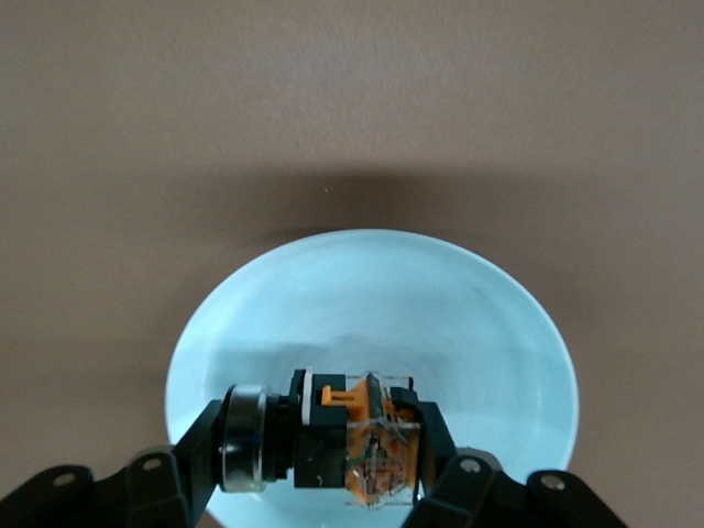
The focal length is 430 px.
The actual distance between the orange switch at x=352, y=440 and the plate at x=440, y=297 is close to 0.079 meters.
The distance from the camera to the orange switch at x=352, y=440 is 0.137 meters.
In the depth comparison of the point at x=152, y=427 and the point at x=535, y=63, the closer one is the point at x=535, y=63.
